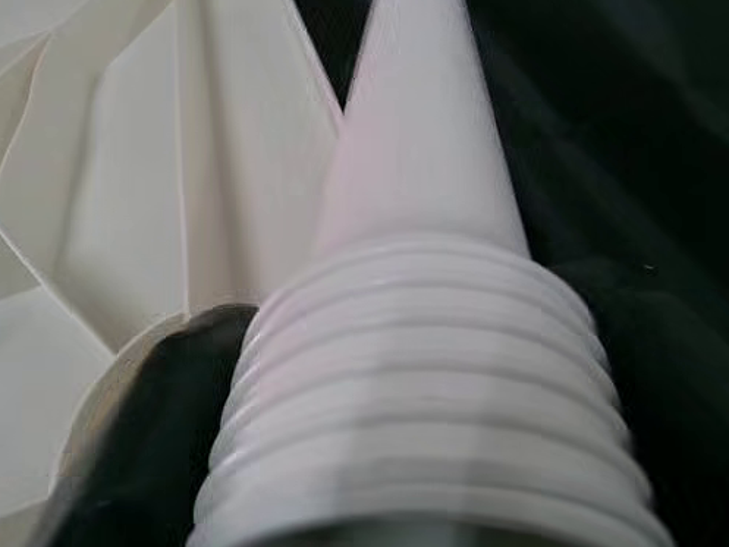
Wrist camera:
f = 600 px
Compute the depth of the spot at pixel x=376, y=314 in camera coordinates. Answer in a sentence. The camera is separated from the spot at pixel x=376, y=314 by 2.4 in.
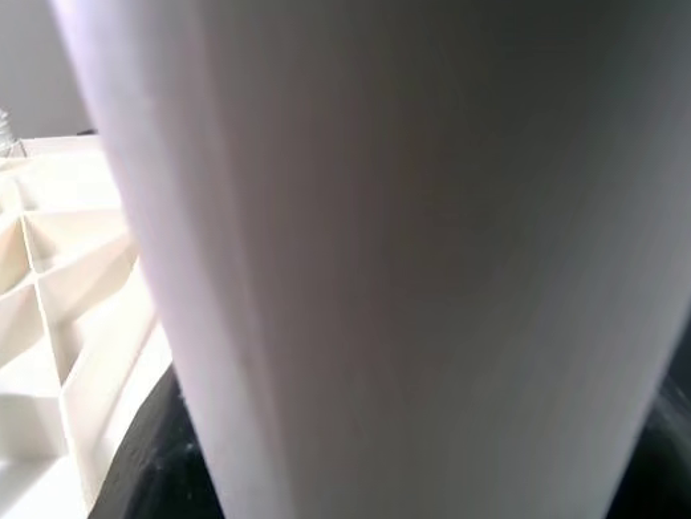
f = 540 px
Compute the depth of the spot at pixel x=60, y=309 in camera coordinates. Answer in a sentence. The camera is separated from the spot at pixel x=60, y=309 by 10.7 in.
